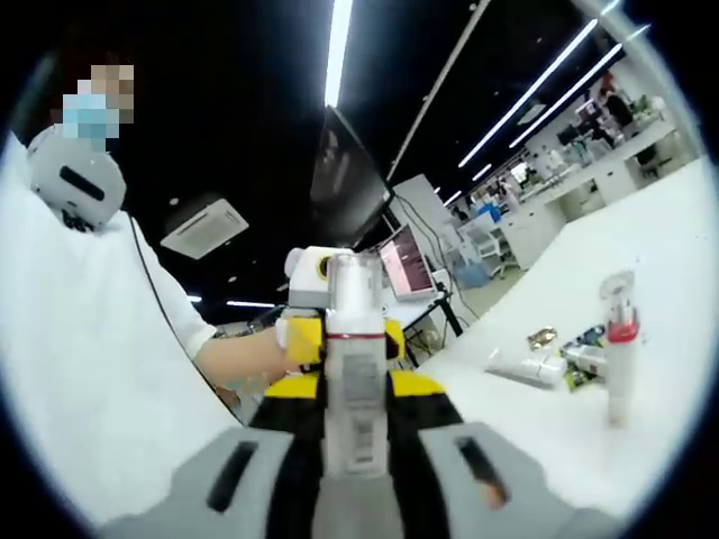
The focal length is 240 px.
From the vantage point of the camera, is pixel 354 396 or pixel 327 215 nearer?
pixel 354 396

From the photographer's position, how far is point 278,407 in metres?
0.075

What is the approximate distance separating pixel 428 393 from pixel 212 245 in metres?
3.482

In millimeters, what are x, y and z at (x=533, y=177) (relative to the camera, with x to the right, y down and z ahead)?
(4023, -2062, 3985)

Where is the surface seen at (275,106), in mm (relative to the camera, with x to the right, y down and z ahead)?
(-716, -1425, 1622)

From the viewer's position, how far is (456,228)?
3698mm

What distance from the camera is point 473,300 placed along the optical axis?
9.861 ft

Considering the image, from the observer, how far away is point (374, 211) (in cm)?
63.8

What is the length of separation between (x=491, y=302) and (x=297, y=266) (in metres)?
2.845

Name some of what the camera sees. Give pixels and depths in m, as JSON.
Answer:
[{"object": "tall labelled bottle", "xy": [356, 371], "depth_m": 0.102}]

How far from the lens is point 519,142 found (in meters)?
4.057

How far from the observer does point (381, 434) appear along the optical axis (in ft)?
0.313

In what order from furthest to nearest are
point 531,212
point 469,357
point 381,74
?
point 531,212 > point 381,74 > point 469,357

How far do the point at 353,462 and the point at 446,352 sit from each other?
22.59 inches

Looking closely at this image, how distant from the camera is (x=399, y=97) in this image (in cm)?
233.8

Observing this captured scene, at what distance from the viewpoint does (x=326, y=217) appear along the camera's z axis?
1.085 m

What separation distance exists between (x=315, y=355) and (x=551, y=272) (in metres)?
0.781

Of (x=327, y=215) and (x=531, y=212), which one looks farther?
(x=531, y=212)
